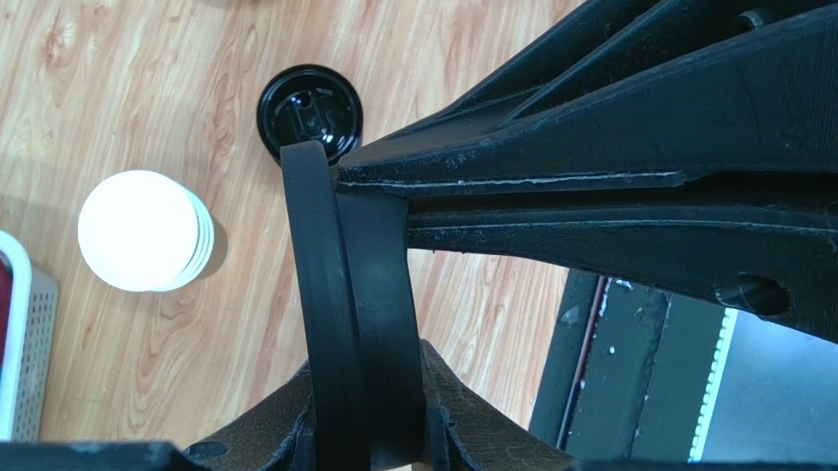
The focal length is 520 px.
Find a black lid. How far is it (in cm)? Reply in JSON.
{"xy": [308, 107], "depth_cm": 44.8}
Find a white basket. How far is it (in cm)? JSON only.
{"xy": [36, 291], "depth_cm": 45.1}
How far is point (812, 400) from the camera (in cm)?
49.4
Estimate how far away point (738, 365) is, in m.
0.495
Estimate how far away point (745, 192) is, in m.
0.076
